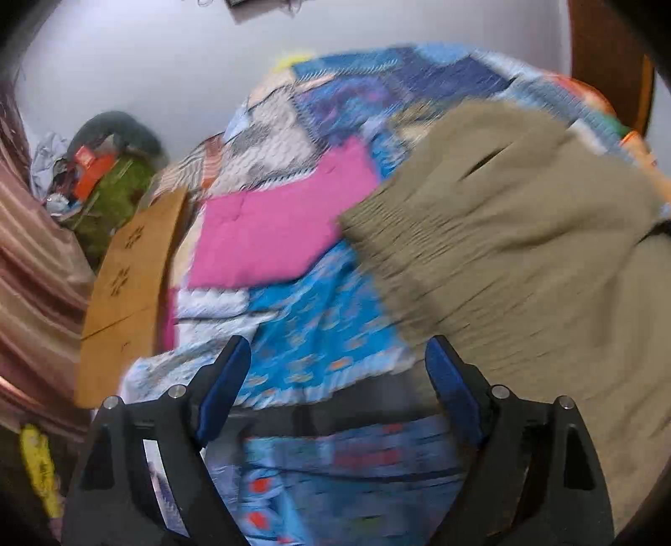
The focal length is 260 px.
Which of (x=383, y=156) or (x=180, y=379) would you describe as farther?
(x=383, y=156)

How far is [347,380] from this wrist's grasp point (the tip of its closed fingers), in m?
0.036

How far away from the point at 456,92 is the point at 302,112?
0.291 metres

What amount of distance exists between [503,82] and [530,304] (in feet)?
1.501

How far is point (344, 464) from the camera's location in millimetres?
111

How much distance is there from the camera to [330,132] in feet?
1.216

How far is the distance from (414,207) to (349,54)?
575 millimetres

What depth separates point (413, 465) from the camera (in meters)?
0.087

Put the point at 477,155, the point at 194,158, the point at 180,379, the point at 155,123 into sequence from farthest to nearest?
the point at 155,123 → the point at 194,158 → the point at 180,379 → the point at 477,155

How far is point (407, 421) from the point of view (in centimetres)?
10.3

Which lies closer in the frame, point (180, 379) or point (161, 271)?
point (180, 379)

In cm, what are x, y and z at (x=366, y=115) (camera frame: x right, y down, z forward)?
(4.9, -25.5, 36.7)

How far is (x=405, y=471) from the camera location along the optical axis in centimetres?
8.7

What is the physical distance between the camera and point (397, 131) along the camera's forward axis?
0.829ft

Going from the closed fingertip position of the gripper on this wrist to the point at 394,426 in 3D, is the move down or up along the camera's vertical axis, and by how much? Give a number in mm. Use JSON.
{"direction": "down", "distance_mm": 39}

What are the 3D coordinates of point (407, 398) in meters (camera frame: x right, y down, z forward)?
(0.034, 0.061, 0.111)

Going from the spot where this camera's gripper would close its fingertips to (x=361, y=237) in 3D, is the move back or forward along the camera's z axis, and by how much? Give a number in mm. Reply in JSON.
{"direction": "forward", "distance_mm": 49}

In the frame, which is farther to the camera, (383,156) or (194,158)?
(194,158)

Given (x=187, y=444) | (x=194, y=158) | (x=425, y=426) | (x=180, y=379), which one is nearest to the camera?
(x=187, y=444)

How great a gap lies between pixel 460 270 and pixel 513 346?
0.046 m

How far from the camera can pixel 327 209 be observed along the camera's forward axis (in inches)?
10.18

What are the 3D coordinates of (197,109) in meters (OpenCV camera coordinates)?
(-0.728, -0.842, 1.008)

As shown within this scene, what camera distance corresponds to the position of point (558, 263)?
93mm

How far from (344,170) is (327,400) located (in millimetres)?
231

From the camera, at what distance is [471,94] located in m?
0.326

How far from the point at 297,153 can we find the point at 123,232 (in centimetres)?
53.3

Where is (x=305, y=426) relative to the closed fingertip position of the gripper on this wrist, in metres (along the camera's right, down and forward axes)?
(-0.023, 0.078, 0.032)
